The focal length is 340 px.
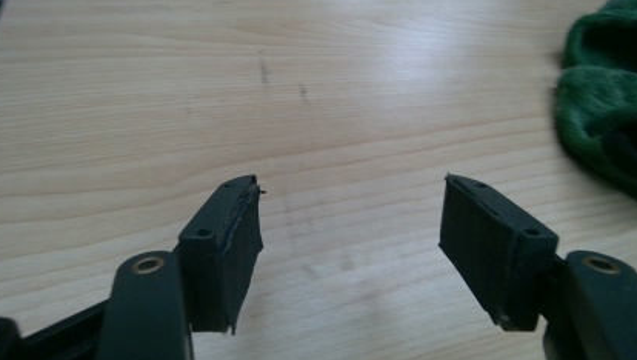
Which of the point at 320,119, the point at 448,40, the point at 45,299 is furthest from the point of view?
the point at 448,40

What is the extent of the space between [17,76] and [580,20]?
0.343 metres

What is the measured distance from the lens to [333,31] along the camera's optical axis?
0.226 meters

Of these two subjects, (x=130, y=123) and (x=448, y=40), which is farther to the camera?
(x=448, y=40)

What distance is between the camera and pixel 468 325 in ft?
0.438

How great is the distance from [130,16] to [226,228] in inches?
8.27

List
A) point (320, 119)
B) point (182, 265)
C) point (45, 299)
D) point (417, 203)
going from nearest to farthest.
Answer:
point (182, 265) → point (45, 299) → point (417, 203) → point (320, 119)

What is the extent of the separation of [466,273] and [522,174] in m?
0.115

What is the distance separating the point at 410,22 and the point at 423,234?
16.5cm

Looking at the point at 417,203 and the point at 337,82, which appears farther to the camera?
the point at 337,82

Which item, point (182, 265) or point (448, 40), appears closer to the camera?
point (182, 265)

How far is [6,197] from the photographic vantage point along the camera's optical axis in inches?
5.64

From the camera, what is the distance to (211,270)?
0.069 meters

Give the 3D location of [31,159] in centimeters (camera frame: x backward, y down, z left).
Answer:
(-15.4, -1.0, 13.4)

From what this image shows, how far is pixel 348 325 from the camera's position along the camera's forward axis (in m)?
0.129

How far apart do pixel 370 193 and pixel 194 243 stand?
10.7cm

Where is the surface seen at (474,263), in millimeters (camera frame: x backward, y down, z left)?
(-85, 21, -40)

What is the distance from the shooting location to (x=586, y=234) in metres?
0.161

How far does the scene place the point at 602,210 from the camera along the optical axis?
170mm

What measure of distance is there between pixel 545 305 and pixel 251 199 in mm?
73

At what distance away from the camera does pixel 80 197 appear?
0.146 meters

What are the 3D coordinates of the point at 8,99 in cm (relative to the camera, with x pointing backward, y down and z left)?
(-17.1, -4.2, 16.0)

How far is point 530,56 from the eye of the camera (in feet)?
0.768
